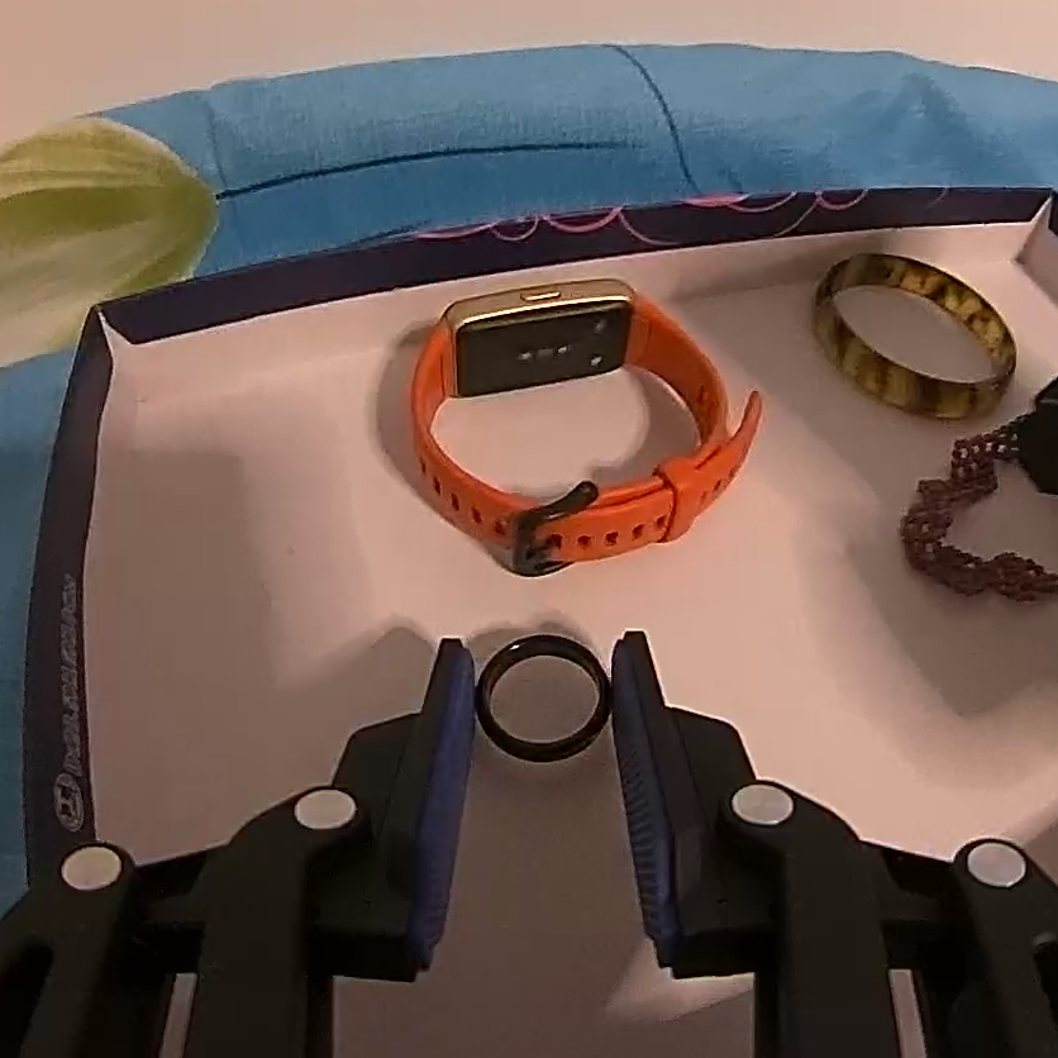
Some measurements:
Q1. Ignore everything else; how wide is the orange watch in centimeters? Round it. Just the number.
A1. 7

